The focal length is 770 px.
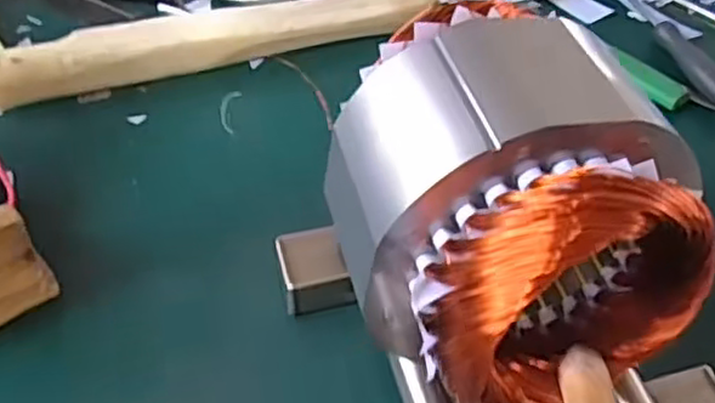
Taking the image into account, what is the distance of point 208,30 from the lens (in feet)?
1.866

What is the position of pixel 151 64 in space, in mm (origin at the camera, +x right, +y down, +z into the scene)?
(-148, -100, 567)

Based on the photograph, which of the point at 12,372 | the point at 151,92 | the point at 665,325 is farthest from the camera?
the point at 151,92

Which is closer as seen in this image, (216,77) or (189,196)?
(189,196)

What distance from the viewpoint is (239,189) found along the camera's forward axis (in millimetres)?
496

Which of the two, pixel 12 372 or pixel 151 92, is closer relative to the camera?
pixel 12 372

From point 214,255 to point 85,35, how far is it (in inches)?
7.94

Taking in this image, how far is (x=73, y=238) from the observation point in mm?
471

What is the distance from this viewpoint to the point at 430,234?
29.6 centimetres

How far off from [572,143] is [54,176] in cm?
34.8

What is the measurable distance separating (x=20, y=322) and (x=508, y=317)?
28.2cm

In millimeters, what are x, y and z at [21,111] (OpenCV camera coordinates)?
(-227, -63, 547)

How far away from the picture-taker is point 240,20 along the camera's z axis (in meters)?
0.573

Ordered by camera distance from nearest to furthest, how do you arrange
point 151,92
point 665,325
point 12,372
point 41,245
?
point 665,325 < point 12,372 < point 41,245 < point 151,92

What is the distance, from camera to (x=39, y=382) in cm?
41.0

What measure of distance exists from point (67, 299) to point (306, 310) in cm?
13.0

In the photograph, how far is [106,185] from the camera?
50.1 cm

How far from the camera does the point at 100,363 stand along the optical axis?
1.371 ft

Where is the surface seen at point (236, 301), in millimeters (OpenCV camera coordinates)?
(-65, 54, 440)

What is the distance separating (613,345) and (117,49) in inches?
15.61

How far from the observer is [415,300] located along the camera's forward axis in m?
0.294

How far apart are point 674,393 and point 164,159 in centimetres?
33.8

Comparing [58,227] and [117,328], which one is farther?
[58,227]
